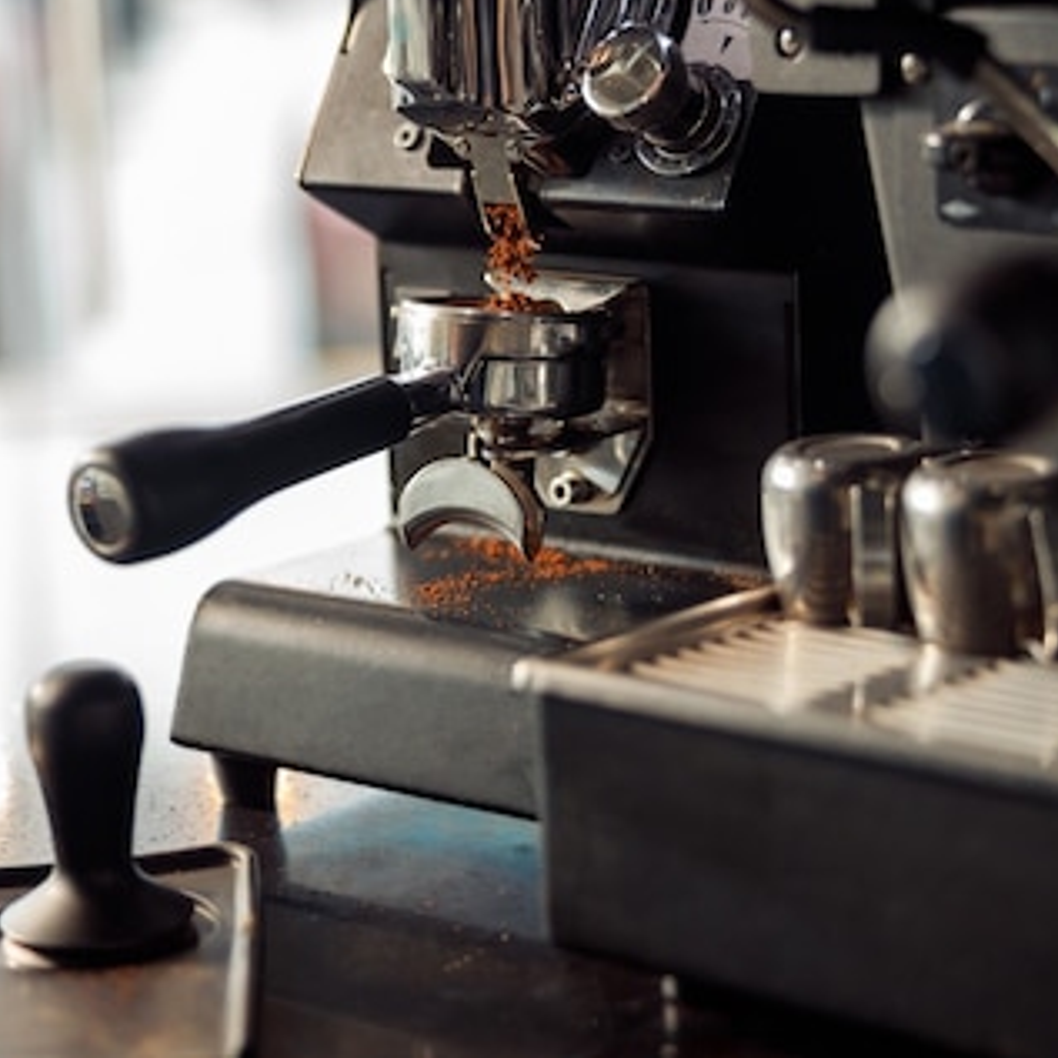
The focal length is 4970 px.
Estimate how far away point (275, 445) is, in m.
1.533
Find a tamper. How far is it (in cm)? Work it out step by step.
Position in the image: (91, 829)
Endpoints: (78, 662), (105, 962)
Apparent size = sqrt((105 - 78)^2 + (962 - 662)^2) = 301 px
Physical size: about 9.5 cm
Distance from the camera = focal length * physical size / apparent size = 4970 * 9.5 / 301 = 156.9 cm
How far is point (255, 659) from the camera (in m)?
1.708
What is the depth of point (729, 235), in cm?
166.8
